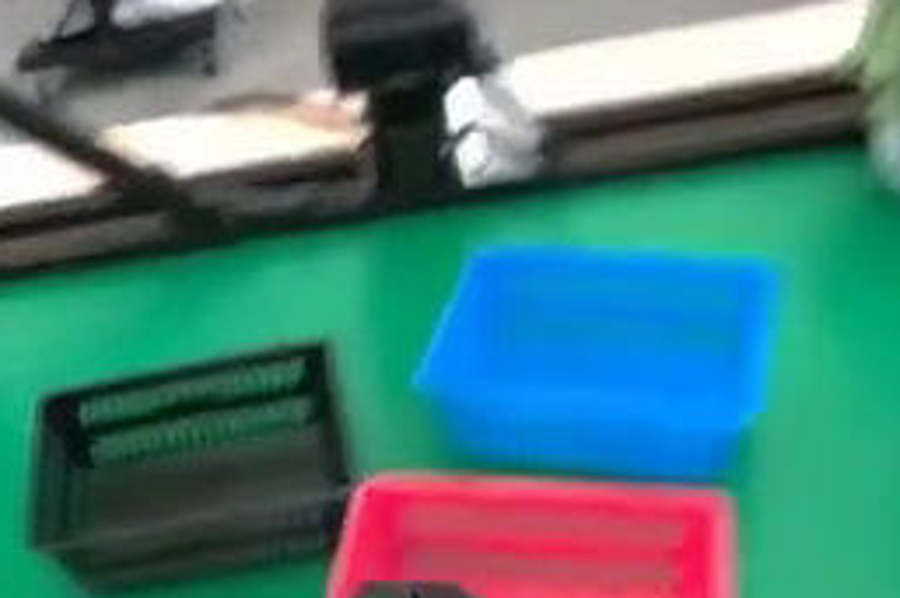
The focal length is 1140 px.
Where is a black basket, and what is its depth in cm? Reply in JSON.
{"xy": [194, 473], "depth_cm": 59.6}
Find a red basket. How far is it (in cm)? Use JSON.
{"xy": [590, 561], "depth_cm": 48.8}
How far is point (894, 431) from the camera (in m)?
0.54
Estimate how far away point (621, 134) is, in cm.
73.6
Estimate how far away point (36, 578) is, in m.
0.56
